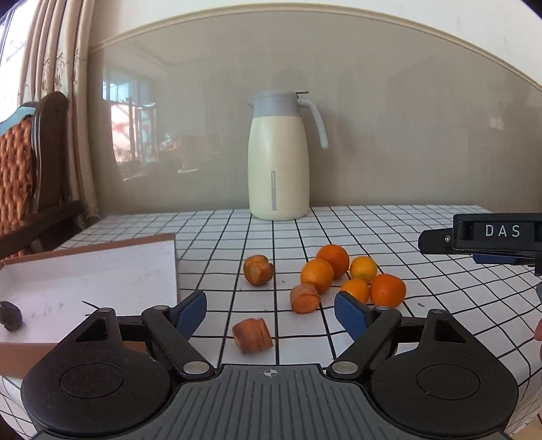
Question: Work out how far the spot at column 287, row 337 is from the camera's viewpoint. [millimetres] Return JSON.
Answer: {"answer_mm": 215}

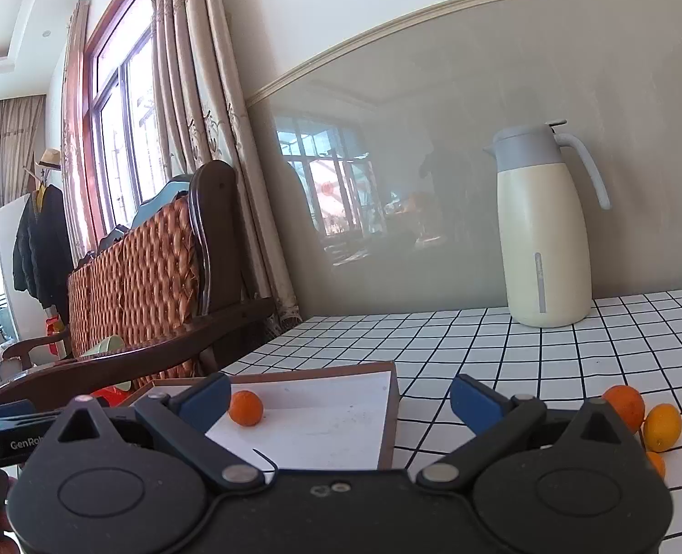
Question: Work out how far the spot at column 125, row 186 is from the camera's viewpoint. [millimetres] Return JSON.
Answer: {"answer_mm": 1647}

